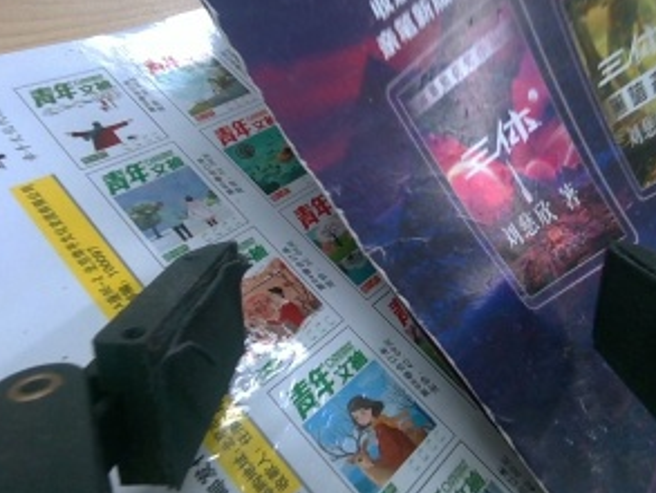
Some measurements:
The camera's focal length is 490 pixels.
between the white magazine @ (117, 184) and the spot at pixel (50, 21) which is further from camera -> The spot at pixel (50, 21).
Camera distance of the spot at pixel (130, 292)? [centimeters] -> About 11.2 centimeters.
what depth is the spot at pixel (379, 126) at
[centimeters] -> About 10.3 centimeters.
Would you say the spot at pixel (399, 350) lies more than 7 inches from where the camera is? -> No.
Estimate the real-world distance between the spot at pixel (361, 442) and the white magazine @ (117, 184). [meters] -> About 0.087 meters.
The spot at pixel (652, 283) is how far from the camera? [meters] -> About 0.075 meters.
